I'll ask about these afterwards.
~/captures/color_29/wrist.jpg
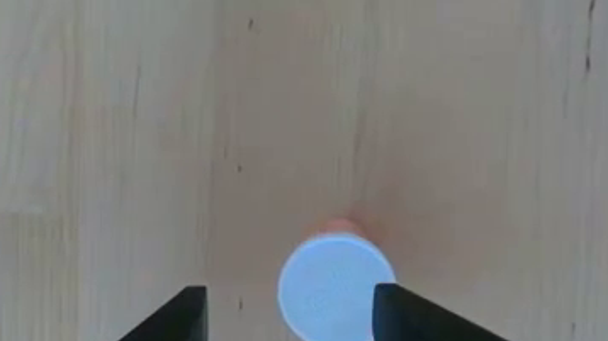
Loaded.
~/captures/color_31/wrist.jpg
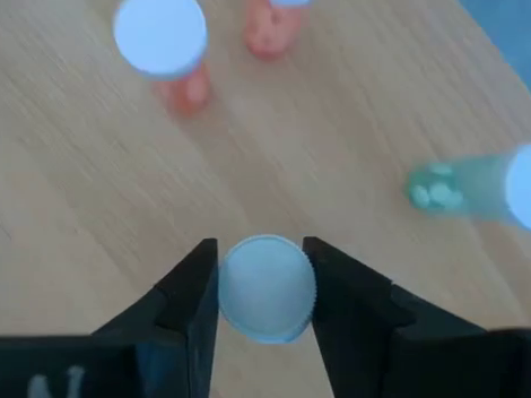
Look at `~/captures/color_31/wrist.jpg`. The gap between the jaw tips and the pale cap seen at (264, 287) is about 2cm.
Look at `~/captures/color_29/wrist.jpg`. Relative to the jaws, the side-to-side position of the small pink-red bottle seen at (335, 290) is 1cm right.
